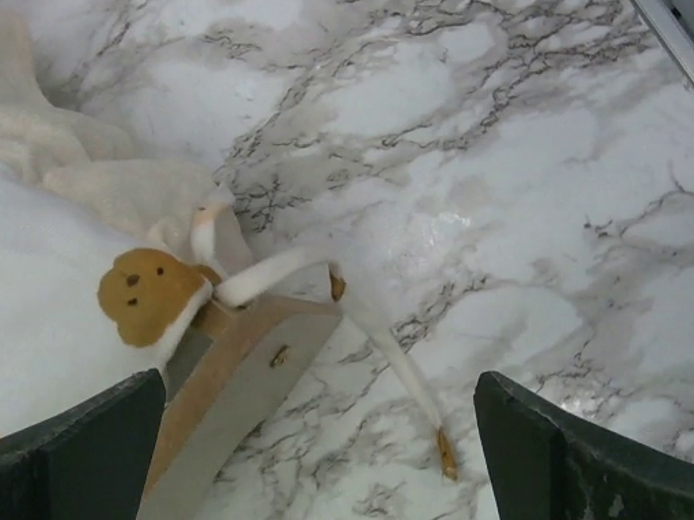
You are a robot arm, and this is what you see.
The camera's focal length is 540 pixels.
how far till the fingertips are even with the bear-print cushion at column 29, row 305 0.043 m
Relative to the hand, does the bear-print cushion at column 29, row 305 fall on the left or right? Left
